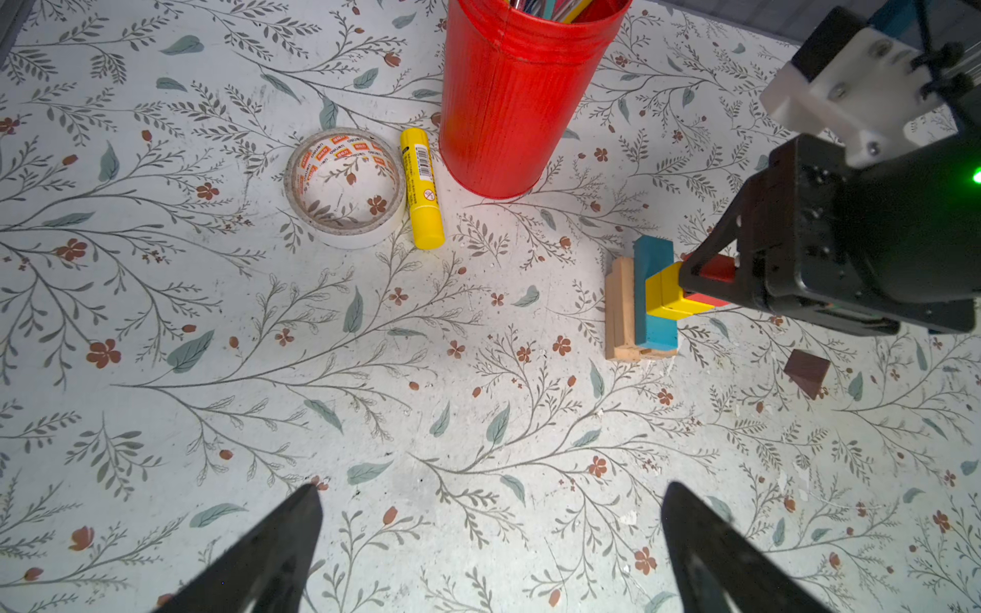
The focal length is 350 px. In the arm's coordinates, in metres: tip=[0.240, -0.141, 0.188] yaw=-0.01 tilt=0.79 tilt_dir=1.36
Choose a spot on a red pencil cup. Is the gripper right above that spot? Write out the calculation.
Red pencil cup: at (522, 62)
Where the gripper would land: (439, 453)
Error right in the image: about 0.030 m
Error up in the image: about 0.208 m
Image right, in the arm's axes = (cos(yaw), sin(yaw)) = (cos(-0.01), sin(-0.01)) = (1.000, -0.010)
Image up, in the arm's axes = (-sin(yaw), cos(yaw)) = (0.010, 1.000)
Move = error right * image right + error up * image up = 0.030 * (1.000, -0.010) + 0.208 * (0.010, 1.000) = (0.032, 0.208) m
Goal = tip + move = (0.240, -0.141) + (0.032, 0.208) = (0.272, 0.067) m
Length of the move = sqrt(0.032^2 + 0.208^2) = 0.210 m
Lined up (within 0.02 m)? 0.210 >= 0.02, so no
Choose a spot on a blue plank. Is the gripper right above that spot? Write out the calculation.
Blue plank: at (655, 330)
Where the gripper would land: (439, 453)
Error right in the image: about 0.165 m
Error up in the image: about 0.086 m
Image right, in the arm's axes = (cos(yaw), sin(yaw)) = (cos(-0.01), sin(-0.01)) = (1.000, -0.010)
Image up, in the arm's axes = (-sin(yaw), cos(yaw)) = (0.010, 1.000)
Move = error right * image right + error up * image up = 0.165 * (1.000, -0.010) + 0.086 * (0.010, 1.000) = (0.166, 0.084) m
Goal = tip + move = (0.240, -0.141) + (0.166, 0.084) = (0.406, -0.057) m
Length of the move = sqrt(0.166^2 + 0.084^2) = 0.186 m
Lined up (within 0.02 m)? 0.186 >= 0.02, so no
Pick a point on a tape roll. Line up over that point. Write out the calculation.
Tape roll: at (345, 175)
Where the gripper would land: (439, 453)
Error right in the image: about -0.090 m
Error up in the image: about 0.213 m
Image right, in the arm's axes = (cos(yaw), sin(yaw)) = (cos(-0.01), sin(-0.01)) = (1.000, -0.010)
Image up, in the arm's axes = (-sin(yaw), cos(yaw)) = (0.010, 1.000)
Move = error right * image right + error up * image up = -0.090 * (1.000, -0.010) + 0.213 * (0.010, 1.000) = (-0.088, 0.214) m
Goal = tip + move = (0.240, -0.141) + (-0.088, 0.214) = (0.152, 0.073) m
Length of the move = sqrt((-0.088)^2 + 0.214^2) = 0.231 m
Lined up to begin with (within 0.02 m)? 0.231 >= 0.02, so no
